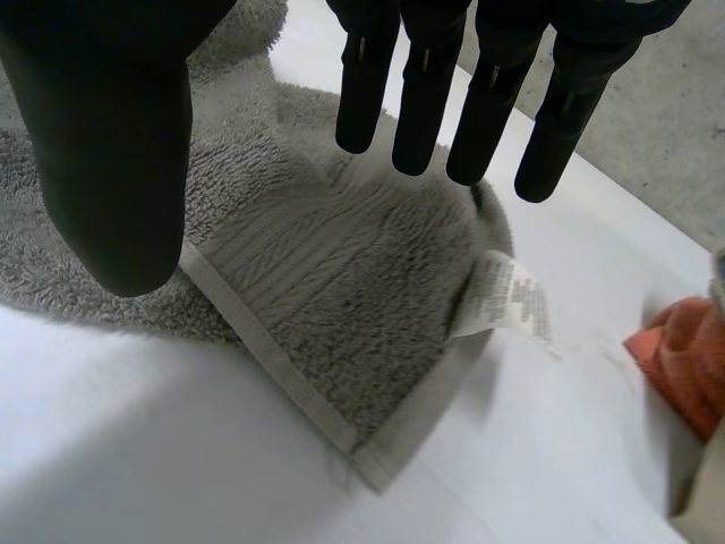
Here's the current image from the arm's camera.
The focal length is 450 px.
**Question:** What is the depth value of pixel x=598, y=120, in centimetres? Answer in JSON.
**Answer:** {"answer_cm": 54.7}

